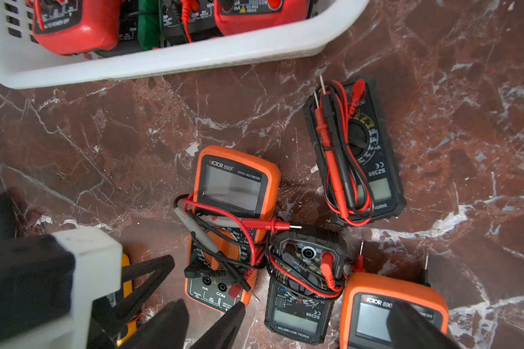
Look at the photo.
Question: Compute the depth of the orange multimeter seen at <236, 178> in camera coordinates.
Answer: Approx. 20.2cm

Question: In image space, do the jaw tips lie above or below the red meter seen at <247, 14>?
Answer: Below

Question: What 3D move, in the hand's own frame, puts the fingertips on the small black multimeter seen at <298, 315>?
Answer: Right 1.1cm; down 11.6cm; forward 7.8cm

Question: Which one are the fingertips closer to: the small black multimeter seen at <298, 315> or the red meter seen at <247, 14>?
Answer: The small black multimeter

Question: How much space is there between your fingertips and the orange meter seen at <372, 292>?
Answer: Approx. 12.0cm

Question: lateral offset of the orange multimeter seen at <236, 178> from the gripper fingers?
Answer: Left 4.8cm

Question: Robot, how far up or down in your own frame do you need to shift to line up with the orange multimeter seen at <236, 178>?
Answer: Up 0.5cm

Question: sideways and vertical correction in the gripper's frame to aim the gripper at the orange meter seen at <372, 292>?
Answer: Right 7.3cm; down 6.9cm

